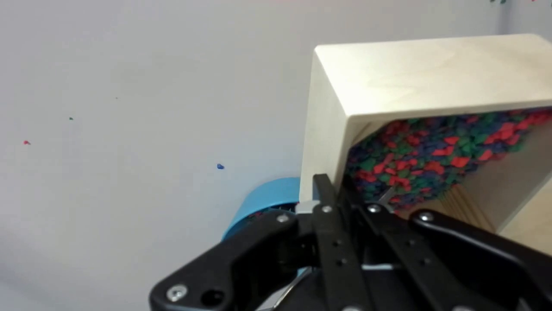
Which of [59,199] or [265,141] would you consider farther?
[59,199]

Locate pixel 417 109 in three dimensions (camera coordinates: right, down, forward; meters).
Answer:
(0.055, -0.019, 0.125)

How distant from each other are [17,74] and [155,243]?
27.8 centimetres

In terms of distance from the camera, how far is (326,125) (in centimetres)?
15.5

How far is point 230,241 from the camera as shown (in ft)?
0.349

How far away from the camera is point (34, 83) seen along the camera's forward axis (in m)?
0.283

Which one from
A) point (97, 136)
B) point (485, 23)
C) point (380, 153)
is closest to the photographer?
point (380, 153)

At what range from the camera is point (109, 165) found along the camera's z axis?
1.161ft

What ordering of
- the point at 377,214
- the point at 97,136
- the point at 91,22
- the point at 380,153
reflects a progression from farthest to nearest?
the point at 97,136 → the point at 91,22 → the point at 380,153 → the point at 377,214

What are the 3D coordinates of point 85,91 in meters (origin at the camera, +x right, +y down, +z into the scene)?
(-0.177, -0.060, 0.292)

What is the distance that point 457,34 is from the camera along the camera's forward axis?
0.281m

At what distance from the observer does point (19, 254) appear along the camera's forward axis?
449 mm

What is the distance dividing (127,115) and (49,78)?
0.069m

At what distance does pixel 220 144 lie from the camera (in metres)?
0.347

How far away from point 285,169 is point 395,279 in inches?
11.48

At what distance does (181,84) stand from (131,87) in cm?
4.6

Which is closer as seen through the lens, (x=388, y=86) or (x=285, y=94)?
(x=388, y=86)

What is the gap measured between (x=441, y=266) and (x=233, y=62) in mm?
244

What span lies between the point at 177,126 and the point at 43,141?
13.8 centimetres

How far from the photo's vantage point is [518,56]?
150mm

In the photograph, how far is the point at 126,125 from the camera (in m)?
0.321

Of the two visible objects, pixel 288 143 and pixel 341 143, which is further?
pixel 288 143

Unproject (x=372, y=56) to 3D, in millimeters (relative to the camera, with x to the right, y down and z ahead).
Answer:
(46, -49, 153)
